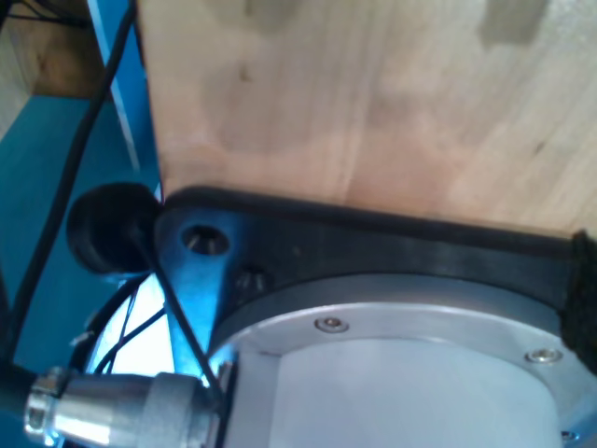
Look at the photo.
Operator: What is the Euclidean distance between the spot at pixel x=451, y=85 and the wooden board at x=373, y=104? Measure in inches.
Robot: 0.5
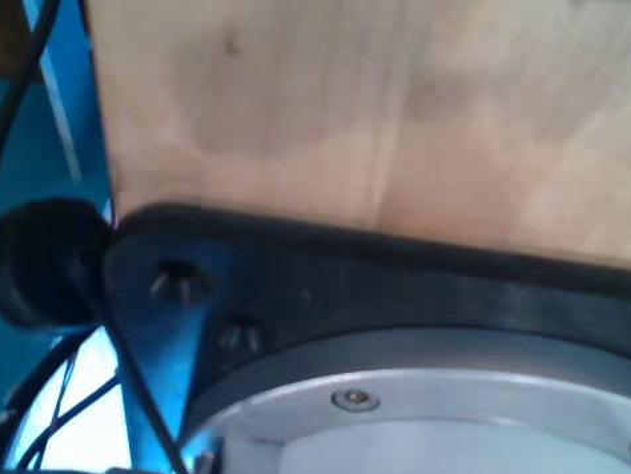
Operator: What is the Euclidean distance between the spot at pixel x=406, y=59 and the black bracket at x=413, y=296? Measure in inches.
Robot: 1.6
